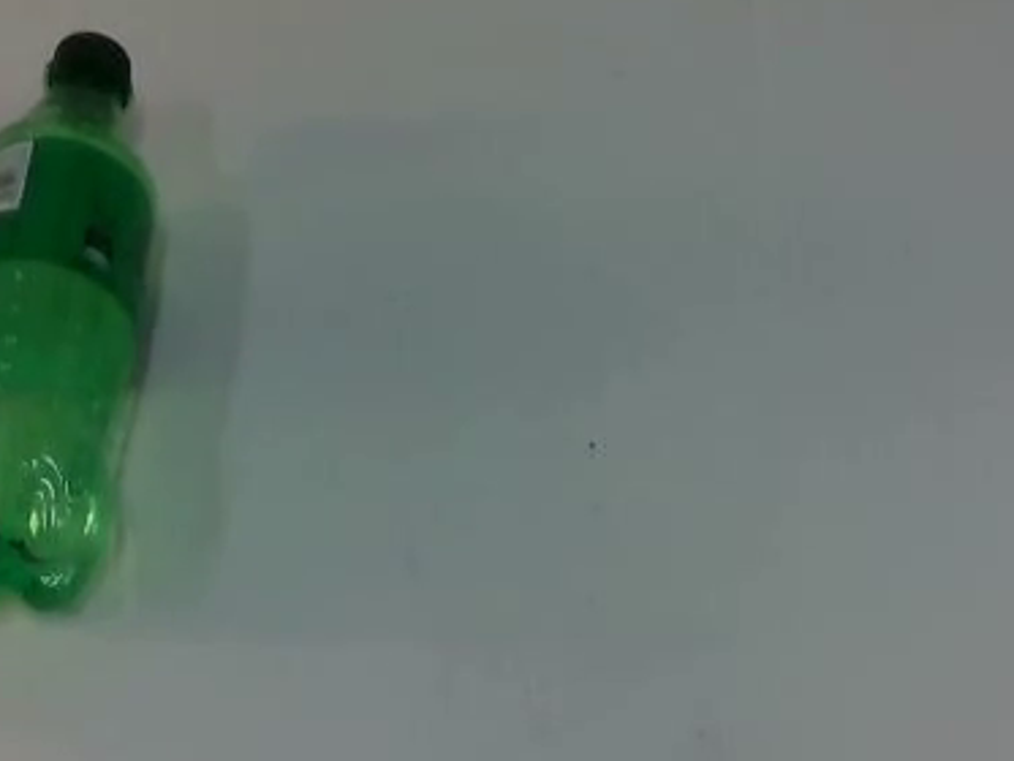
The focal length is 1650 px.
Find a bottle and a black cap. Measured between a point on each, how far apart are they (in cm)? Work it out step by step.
Bottle: at (1, 496), depth ≈ 46.7 cm
Black cap: at (91, 61), depth ≈ 59.6 cm
Difference across the image ≈ 16.0 cm
Depth difference = 59.6 - 46.7 = 12.9 cm
Distance = √(difference across the image² + depth difference²) = √(16.0² + 12.9²) = 20.6 cm
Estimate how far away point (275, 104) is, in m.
0.647
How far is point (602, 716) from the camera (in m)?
0.465
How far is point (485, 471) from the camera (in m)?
0.523
